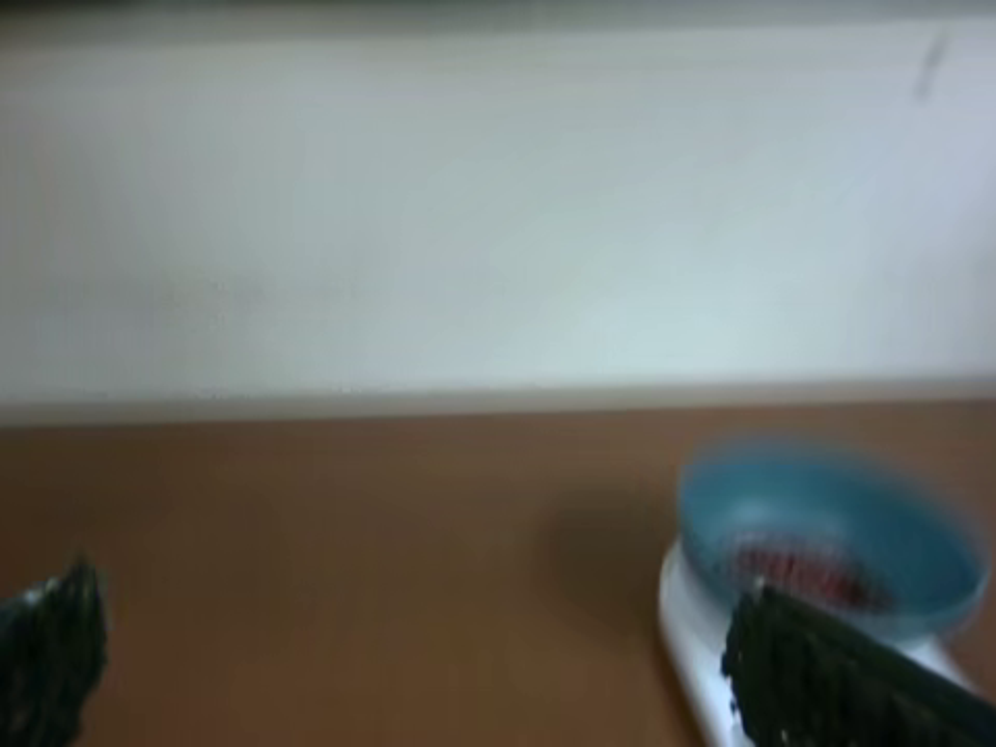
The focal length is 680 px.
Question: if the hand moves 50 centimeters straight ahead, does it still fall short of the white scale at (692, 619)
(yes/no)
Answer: no

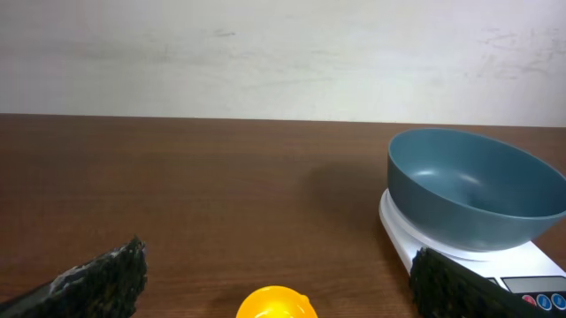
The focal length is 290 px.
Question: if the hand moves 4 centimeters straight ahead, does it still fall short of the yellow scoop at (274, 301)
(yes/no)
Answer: yes

